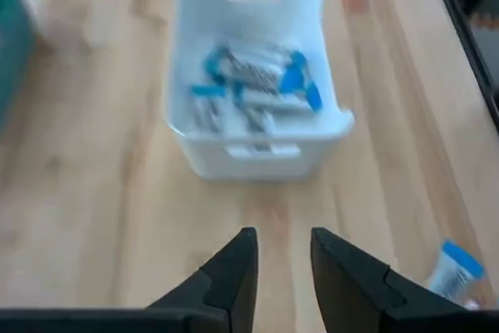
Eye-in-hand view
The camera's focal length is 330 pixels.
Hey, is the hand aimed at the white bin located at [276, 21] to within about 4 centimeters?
no
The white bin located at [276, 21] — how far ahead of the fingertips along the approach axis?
approx. 29.5 centimeters
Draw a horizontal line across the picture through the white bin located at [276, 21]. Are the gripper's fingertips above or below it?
below
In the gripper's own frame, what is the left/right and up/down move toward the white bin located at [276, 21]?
right 1.1 centimeters, then up 10.1 centimeters
